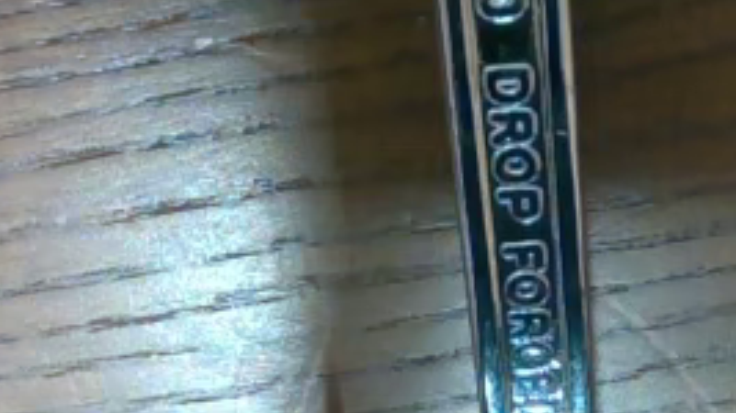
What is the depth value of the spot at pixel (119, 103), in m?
0.082
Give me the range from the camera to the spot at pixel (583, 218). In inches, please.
3.1
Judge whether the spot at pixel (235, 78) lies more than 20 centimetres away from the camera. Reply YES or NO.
NO
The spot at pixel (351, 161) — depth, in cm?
8.1
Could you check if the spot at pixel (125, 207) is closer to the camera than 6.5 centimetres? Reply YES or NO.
NO
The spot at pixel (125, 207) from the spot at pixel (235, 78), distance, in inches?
0.7
